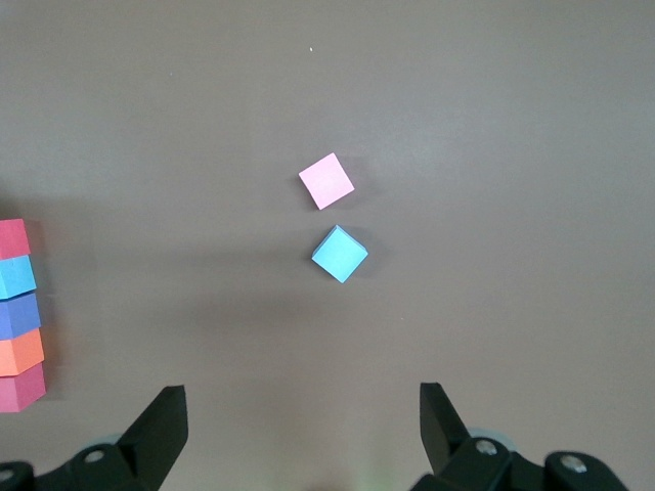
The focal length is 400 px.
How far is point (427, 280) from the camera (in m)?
0.651
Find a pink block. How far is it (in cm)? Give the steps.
Pixel: (325, 181)
Edge pixels: (315, 162), (337, 199)
Apparent size = √((337 - 315)² + (199 - 162)²) = 43 px
Actual size ≈ 6.2 cm
Depth = focal length · actual size / apparent size = 400 · 6.2 / 43 = 57.7 cm
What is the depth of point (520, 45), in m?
0.593
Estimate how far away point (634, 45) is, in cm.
58.9
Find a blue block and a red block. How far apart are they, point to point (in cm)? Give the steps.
Blue block: at (340, 253), depth ≈ 58.9 cm
Red block: at (14, 246), depth ≈ 63.0 cm
Offset in the image plane ≈ 52.1 cm
Depth offset = 63.0 - 58.9 = 4.1 cm
Total distance = √(offset in the image plane² + depth offset²) = √(52.1² + 4.1²) = 52.3 cm
